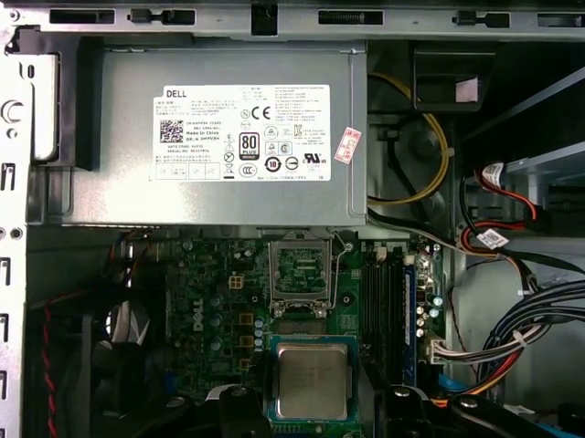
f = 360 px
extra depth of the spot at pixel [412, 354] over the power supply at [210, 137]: 10.9 cm
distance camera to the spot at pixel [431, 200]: 31.0 cm
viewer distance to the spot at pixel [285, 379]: 15.3 cm
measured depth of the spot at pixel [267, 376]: 14.4 cm
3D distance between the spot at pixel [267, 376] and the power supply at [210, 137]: 10.3 cm
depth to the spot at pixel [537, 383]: 30.9 cm
